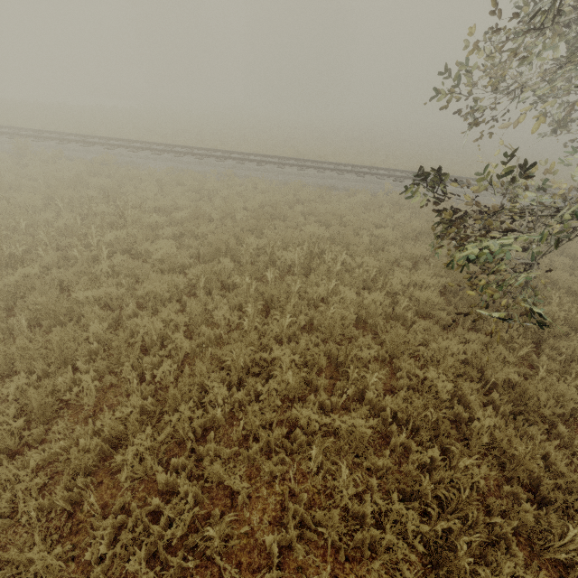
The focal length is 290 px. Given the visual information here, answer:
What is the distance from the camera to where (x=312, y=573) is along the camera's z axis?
10.4 ft

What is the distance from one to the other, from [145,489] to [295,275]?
5628mm

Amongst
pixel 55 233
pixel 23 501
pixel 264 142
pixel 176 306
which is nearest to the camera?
pixel 23 501

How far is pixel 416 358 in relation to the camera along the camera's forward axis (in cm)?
595

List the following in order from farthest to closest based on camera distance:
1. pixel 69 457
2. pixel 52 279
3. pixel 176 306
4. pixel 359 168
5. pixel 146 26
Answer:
pixel 146 26 > pixel 359 168 > pixel 52 279 > pixel 176 306 > pixel 69 457

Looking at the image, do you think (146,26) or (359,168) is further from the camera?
(146,26)

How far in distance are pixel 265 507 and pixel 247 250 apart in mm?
5727

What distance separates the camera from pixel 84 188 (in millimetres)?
10883

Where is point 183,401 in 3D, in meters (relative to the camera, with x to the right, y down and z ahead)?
(-1.58, 1.69, 4.34)

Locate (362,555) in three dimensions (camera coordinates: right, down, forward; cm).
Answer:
(85, 307, 333)

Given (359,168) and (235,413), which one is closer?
(235,413)

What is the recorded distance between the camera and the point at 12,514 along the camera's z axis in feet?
10.9

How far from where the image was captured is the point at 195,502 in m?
3.59

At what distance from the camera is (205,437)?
424 cm

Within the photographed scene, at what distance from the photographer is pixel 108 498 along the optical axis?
11.6 feet

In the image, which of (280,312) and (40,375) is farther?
(280,312)

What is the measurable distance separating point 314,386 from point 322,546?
6.99 feet
